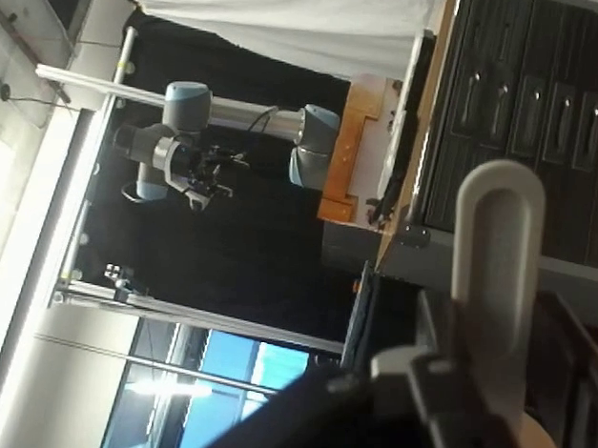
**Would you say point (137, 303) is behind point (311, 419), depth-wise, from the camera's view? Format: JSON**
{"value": true}

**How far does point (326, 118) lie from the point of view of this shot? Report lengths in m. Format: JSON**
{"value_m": 2.17}

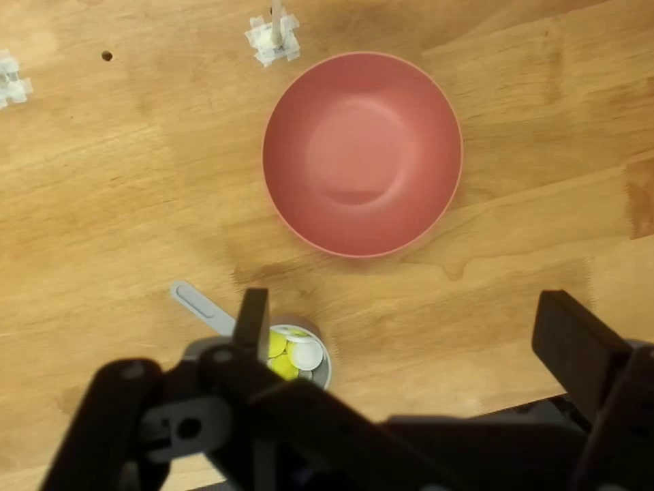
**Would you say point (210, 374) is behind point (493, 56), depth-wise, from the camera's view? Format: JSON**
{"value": false}

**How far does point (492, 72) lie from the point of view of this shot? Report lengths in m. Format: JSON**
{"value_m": 0.48}

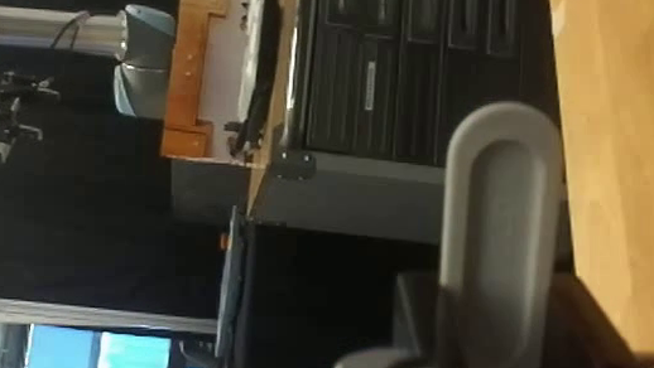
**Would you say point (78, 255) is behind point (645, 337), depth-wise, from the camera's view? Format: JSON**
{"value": true}

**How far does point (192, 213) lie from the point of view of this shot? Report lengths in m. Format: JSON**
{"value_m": 2.47}

